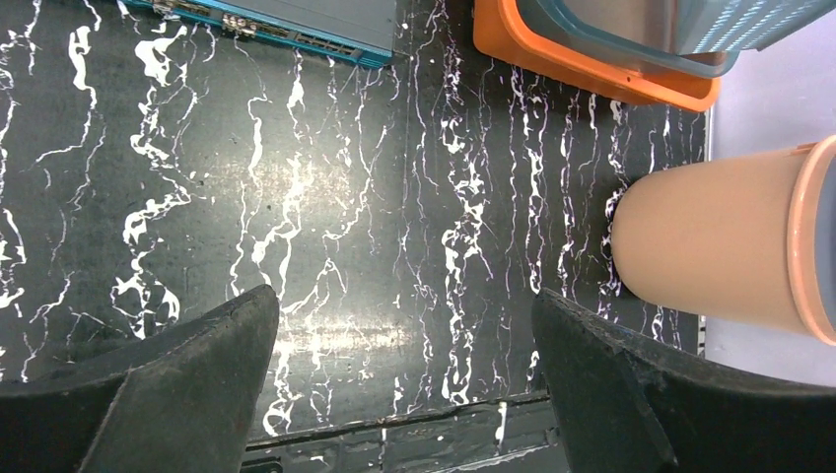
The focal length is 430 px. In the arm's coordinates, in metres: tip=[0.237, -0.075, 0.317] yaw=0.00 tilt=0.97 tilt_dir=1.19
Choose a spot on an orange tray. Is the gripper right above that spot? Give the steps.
Orange tray: at (506, 39)
Spot straight below the gripper: (260, 257)
Gap right in the image ≈ 0.241 m
Gap up in the image ≈ 0.234 m
Image right, in the arm's axes = (cos(yaw), sin(yaw)) = (cos(0.00), sin(0.00)) = (1.000, 0.000)
Image up, in the arm's axes = (-sin(yaw), cos(yaw)) = (0.000, 1.000)
Move = gap right × image right + gap up × image up = 0.241 × (1.000, 0.000) + 0.234 × (0.000, 1.000) = (0.241, 0.234) m
Goal = tip + move = (0.237, -0.075) + (0.241, 0.234) = (0.478, 0.159) m
Distance to move = √(0.241² + 0.234²) = 0.336 m
Lined up (within 0.02 m)? 0.336 ≥ 0.02, so no
